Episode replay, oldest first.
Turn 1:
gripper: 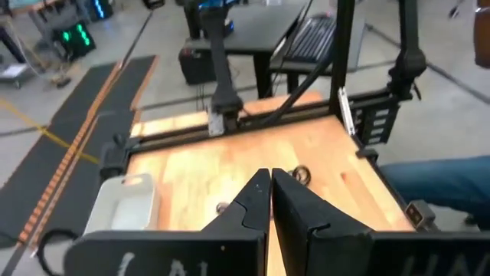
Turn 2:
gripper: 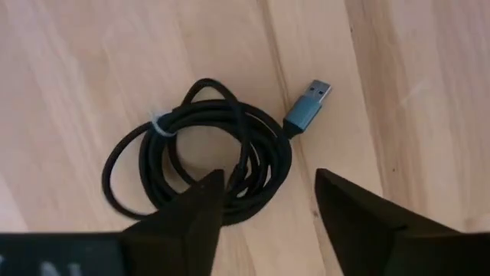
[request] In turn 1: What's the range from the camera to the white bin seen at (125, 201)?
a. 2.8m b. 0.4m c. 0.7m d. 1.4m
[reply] c.
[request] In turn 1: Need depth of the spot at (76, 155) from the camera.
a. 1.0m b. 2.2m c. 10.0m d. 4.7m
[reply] b.
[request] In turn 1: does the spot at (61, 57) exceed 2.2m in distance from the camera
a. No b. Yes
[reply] b.
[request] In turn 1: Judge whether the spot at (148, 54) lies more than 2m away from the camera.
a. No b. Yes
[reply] b.
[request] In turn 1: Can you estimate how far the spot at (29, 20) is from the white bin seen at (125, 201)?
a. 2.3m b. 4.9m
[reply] b.
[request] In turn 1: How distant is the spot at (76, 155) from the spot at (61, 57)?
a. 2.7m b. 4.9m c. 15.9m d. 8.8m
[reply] a.
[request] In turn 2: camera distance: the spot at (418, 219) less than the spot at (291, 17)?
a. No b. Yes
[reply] b.
